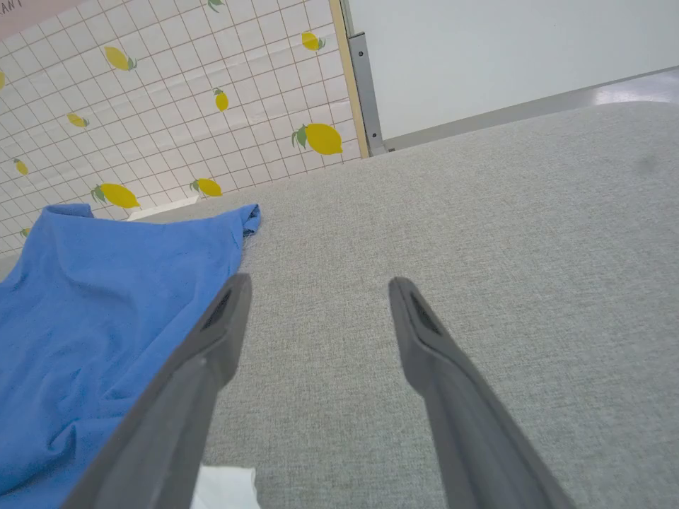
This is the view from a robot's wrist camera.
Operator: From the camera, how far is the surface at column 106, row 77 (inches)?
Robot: 28.8in, roughly.
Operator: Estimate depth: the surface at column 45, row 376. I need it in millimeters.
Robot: About 214mm.
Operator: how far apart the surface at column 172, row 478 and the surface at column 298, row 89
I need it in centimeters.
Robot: Approximately 84.7cm.
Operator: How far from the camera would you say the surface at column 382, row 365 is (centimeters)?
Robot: Approximately 18.0cm.
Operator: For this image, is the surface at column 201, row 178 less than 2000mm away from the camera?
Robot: yep
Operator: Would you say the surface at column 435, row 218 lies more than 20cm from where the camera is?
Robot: yep
